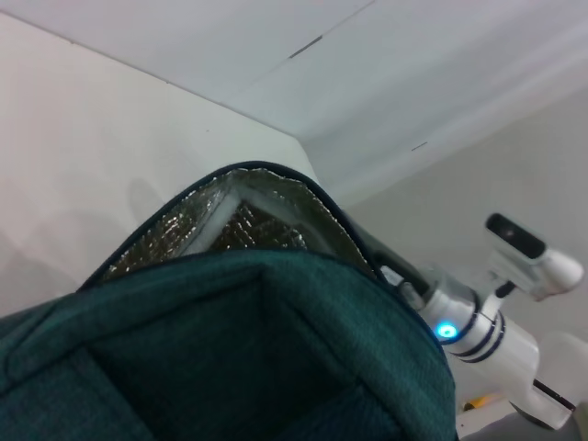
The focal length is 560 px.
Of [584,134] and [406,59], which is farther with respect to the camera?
[584,134]

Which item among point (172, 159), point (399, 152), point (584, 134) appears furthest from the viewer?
point (584, 134)

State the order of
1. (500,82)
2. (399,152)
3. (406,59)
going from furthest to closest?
(399,152) → (500,82) → (406,59)

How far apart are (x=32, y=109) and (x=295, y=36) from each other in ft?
0.957

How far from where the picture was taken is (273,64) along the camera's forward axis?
62.1cm

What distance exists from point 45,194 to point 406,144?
960 millimetres

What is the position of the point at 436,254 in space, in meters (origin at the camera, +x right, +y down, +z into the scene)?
(0.419, 0.091, 1.579)

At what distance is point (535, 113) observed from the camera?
1.500 meters

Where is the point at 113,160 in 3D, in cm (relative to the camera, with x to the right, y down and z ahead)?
(-13.6, -4.9, 43.8)

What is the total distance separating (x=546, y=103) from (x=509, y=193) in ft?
0.812

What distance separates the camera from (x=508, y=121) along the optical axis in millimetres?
1458

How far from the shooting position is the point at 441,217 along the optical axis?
1.573m

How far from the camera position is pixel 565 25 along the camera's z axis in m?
0.896

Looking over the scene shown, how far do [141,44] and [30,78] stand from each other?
0.125 m

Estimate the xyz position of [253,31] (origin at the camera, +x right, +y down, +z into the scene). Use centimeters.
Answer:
(-3.4, -18.4, 54.1)

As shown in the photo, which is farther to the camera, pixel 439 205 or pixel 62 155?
pixel 439 205

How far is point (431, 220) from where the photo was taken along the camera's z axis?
158.0 centimetres

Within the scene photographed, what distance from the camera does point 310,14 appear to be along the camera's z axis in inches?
21.74

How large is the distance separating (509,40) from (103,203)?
69.9 centimetres

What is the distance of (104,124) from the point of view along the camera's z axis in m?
0.447

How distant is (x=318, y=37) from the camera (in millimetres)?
600

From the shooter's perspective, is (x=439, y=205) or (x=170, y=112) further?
(x=439, y=205)

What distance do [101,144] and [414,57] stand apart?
481mm
